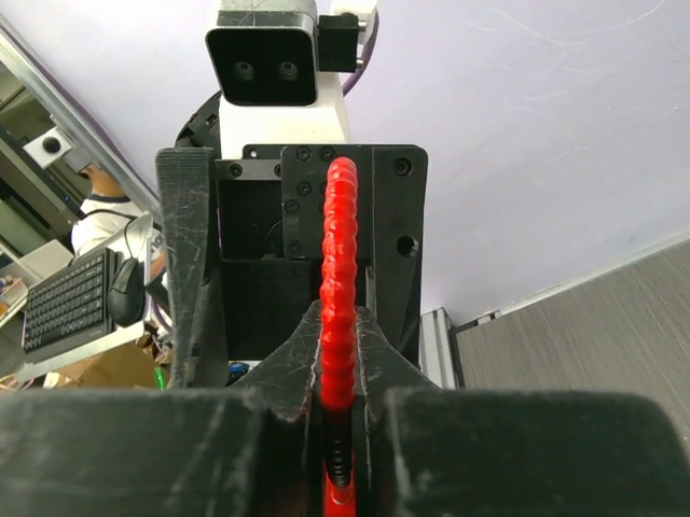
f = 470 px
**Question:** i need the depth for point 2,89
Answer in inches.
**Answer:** 186.0

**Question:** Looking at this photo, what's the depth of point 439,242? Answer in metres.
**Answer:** 0.759

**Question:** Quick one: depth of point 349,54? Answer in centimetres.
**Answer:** 19.5

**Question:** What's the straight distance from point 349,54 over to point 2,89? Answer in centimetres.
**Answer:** 593.2

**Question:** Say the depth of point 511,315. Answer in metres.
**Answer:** 0.724

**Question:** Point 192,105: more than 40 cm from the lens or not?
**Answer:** yes

